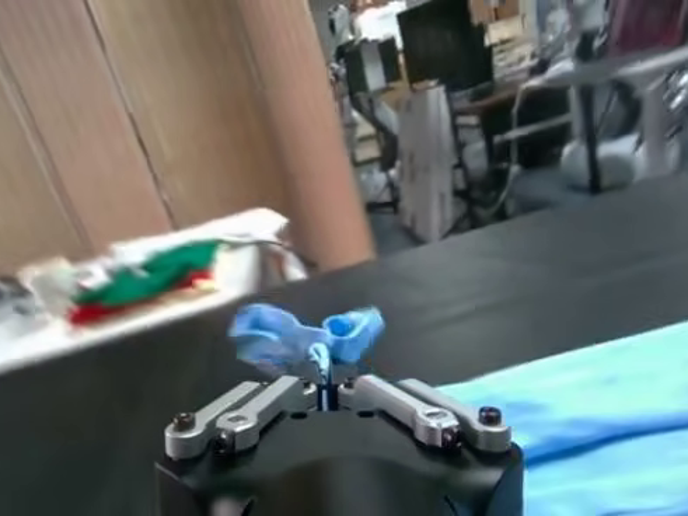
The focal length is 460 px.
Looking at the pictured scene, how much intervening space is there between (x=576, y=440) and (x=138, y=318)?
0.56 metres

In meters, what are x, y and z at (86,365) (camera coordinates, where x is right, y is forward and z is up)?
(-0.315, 0.534, -0.131)

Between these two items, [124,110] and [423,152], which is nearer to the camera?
[124,110]

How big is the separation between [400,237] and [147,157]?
72.84 inches

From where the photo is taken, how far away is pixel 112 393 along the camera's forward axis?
17.97 inches

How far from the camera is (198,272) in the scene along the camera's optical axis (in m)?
0.67

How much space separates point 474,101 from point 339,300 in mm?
2000

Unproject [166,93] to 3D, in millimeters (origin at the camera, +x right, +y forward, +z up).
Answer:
(-626, 1566, 578)

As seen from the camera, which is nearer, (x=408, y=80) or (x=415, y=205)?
(x=408, y=80)

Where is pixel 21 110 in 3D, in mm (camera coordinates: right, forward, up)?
(-1229, 1646, 565)

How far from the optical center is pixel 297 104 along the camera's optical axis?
154.1 cm

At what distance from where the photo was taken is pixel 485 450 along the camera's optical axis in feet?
0.52

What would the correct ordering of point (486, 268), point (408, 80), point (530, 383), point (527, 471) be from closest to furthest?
point (527, 471) → point (530, 383) → point (486, 268) → point (408, 80)

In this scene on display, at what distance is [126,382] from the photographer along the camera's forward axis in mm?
471

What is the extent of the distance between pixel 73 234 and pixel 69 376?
1.56 meters

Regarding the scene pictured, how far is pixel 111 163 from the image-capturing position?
162.5cm

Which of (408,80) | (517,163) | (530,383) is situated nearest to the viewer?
(530,383)

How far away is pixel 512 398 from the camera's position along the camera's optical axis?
30.6cm

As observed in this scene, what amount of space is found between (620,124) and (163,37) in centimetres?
270.9

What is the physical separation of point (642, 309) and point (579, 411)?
0.13 m

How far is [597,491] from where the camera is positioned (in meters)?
0.24

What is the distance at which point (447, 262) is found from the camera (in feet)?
1.73

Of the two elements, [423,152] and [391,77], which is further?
[391,77]
